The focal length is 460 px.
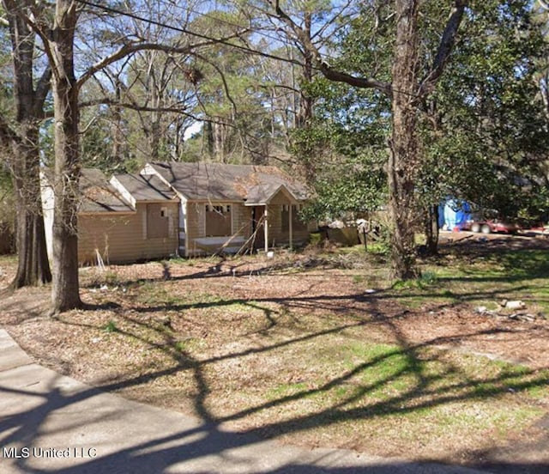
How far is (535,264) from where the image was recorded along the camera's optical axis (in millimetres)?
15578

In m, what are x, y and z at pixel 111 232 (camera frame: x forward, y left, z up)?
(16.86, 5.97, 0.17)

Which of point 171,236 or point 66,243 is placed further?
point 171,236

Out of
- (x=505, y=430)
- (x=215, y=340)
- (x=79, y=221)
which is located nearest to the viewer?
(x=505, y=430)

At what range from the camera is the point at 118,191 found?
59.3 ft

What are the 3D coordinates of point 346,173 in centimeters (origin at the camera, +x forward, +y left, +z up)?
(1627, -257, 224)

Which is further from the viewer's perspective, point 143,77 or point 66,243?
point 143,77

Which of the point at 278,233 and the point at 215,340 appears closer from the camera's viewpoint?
the point at 215,340

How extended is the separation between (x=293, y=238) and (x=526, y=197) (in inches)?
429

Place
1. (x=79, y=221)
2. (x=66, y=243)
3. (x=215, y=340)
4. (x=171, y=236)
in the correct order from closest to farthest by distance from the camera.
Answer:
(x=215, y=340), (x=66, y=243), (x=79, y=221), (x=171, y=236)

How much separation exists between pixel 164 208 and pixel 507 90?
42.1 ft

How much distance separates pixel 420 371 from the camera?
18.5 ft

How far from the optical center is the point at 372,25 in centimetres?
1445

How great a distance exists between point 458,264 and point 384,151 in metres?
4.63

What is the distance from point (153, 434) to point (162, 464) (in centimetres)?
56

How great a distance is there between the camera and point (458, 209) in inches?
602

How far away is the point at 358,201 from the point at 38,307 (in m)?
9.71

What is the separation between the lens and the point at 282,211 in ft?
72.6

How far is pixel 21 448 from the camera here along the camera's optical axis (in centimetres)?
393

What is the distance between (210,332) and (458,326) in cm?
416

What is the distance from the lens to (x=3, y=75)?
39.2ft

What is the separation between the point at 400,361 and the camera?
596cm

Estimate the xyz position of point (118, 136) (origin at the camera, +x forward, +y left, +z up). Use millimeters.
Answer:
(11195, 3799, 2459)
